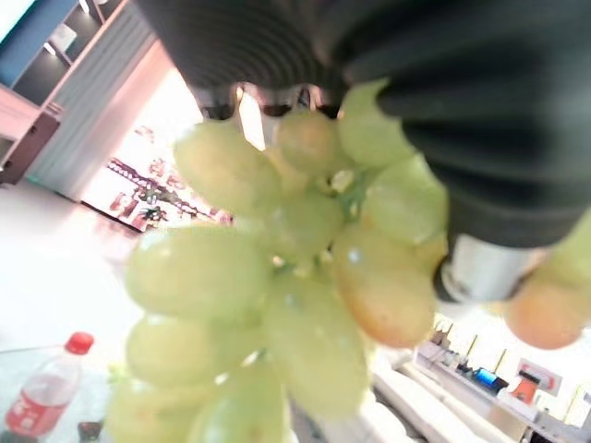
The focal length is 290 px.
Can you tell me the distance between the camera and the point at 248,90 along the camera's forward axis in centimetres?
8.3

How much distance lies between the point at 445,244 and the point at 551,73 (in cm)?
4.7

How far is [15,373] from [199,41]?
698 millimetres

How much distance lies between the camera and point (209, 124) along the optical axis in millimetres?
83

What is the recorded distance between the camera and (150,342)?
0.259 ft

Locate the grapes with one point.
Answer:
[278,276]

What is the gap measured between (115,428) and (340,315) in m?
0.069

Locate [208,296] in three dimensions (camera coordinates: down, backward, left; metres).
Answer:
(0.016, -0.078, 0.026)

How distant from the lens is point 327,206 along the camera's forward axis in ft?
0.315

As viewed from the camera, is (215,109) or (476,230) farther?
(215,109)

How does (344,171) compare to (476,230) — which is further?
(344,171)

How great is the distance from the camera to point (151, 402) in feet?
0.259

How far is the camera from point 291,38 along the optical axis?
0.064 metres

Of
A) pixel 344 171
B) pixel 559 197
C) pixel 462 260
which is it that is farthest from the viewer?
pixel 344 171

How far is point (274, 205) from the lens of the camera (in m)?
0.091

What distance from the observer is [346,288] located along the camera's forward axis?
0.087m

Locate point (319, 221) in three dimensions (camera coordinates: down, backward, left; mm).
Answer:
(-6, -93, -5)
